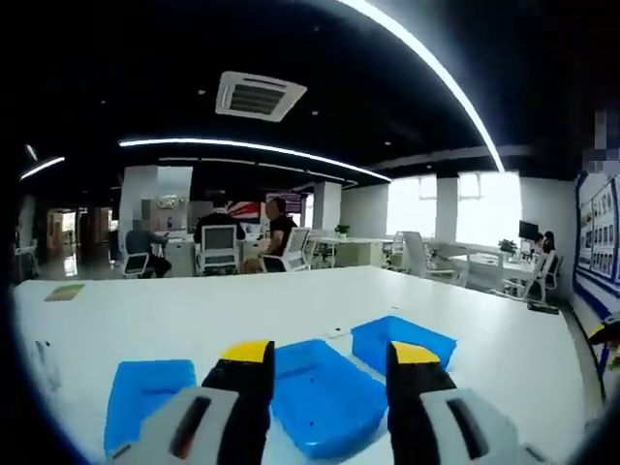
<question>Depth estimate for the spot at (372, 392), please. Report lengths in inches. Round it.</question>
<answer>around 8 in</answer>
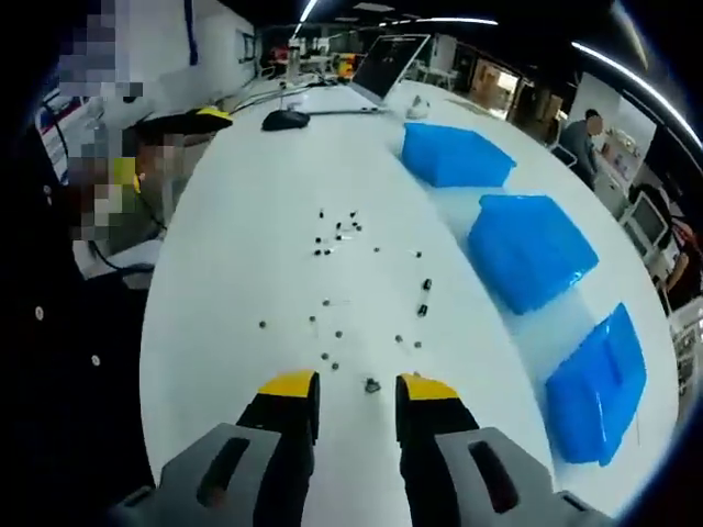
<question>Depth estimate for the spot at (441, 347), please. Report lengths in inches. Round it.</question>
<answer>around 6 in</answer>
